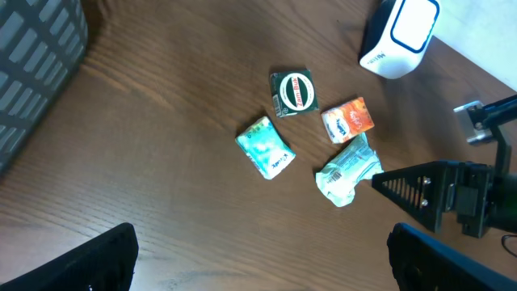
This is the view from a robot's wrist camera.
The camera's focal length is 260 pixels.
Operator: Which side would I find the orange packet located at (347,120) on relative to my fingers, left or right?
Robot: I'm going with right.
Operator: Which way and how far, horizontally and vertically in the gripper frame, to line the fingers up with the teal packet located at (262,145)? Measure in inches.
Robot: Go 0.2in right and 3.3in down.
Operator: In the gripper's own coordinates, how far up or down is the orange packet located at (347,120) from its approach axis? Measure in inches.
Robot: Shift 2.8in down.
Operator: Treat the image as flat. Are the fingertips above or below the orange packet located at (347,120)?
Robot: The fingertips appear below the orange packet located at (347,120) in the image.
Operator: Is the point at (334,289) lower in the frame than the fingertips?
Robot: Yes.
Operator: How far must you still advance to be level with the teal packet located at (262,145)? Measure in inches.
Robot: 9.8in.
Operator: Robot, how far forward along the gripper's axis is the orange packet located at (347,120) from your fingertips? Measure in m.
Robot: Approximately 0.317m.
